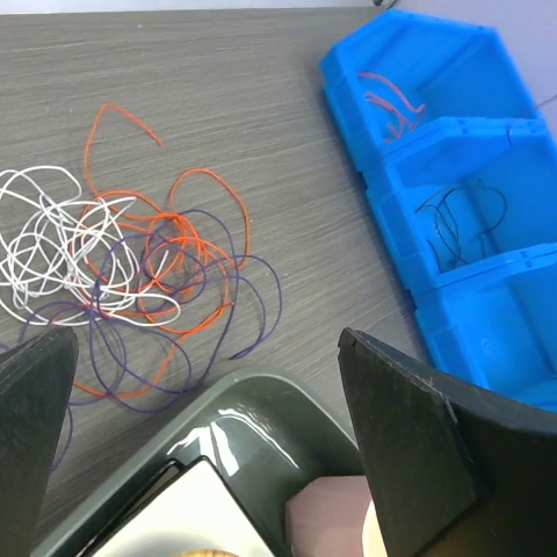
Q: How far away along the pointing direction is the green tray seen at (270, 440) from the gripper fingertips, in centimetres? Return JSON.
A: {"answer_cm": 6.0}
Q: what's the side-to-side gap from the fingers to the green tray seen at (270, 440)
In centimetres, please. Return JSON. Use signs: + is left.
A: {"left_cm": -4.9}
